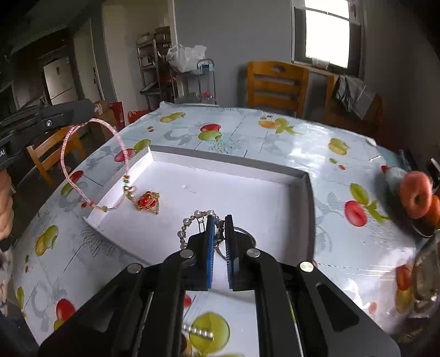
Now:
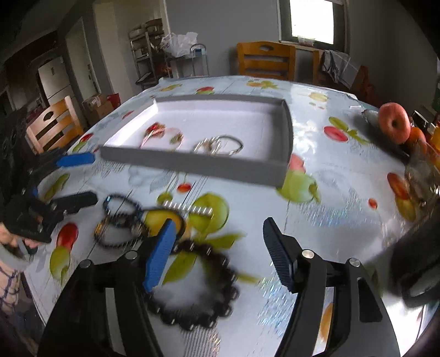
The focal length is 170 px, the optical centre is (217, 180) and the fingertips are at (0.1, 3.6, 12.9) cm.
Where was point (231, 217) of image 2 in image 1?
[231, 340]
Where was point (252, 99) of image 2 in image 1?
[269, 167]
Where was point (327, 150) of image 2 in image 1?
[346, 242]
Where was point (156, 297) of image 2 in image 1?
out of view
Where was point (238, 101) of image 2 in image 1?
[251, 167]
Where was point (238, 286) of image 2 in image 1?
out of view
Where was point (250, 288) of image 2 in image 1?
out of view
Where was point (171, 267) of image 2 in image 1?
out of view
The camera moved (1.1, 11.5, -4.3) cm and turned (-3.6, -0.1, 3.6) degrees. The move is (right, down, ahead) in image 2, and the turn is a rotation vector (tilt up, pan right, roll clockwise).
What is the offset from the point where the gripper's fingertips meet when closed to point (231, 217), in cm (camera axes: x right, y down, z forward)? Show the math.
Match in image 1: (231, 340)
Lens distortion: too large to triangulate
Estimated depth ≈ 16.5 cm
Right of the camera = (x - centre x) · depth / focal length = (231 - 217) · 16.5 / 170 = 1.4 cm
Down from the camera = (y - centre y) · depth / focal length = (217 - 180) · 16.5 / 170 = 3.6 cm
Offset = (right, down, depth) - fingertips = (1.4, 3.6, 16.5) - (0.1, 3.6, 12.9) = (1.3, 0.0, 3.6) cm
Between the fingers? no
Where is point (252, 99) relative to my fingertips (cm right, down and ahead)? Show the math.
Match in image 1: (269, 167)
Lens distortion: too large to triangulate
Estimated depth ≈ 29.5 cm
Right of the camera ≈ 6.7 cm
Down from the camera ≈ -15.5 cm
Offset = (right, down, depth) - fingertips = (6.7, -15.5, 29.5) - (0.1, 3.6, 12.9) = (6.6, -19.1, 16.6) cm
Between the fingers? no
